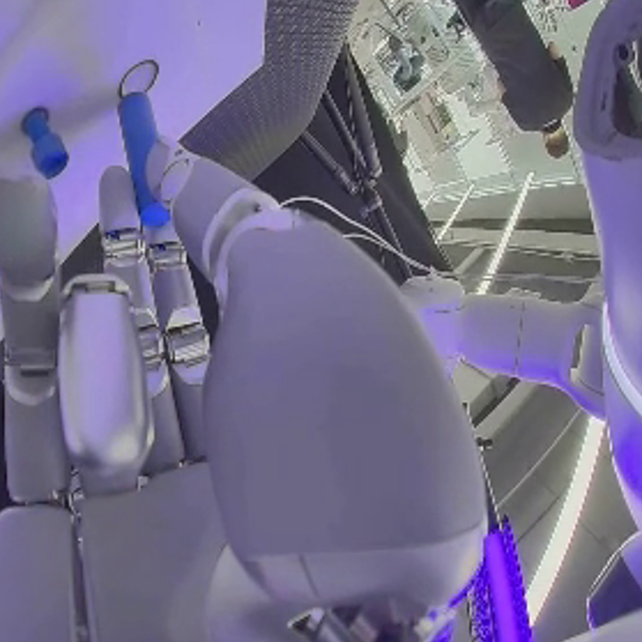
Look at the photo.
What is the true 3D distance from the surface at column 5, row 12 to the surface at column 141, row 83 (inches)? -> I'd say 3.3 in.
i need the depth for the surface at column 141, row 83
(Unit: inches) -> That's 4.5 in.
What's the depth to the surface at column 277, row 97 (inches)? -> Somewhere near 12.3 in.
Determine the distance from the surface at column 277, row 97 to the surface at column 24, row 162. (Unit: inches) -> Somewhere around 11.4 in.
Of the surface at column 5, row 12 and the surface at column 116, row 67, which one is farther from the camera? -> The surface at column 116, row 67 is further away.
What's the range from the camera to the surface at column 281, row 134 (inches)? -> The depth is 18.7 in.
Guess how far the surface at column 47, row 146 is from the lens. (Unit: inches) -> That's 2.9 in.
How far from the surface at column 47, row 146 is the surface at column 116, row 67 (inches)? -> That's roughly 1.7 in.
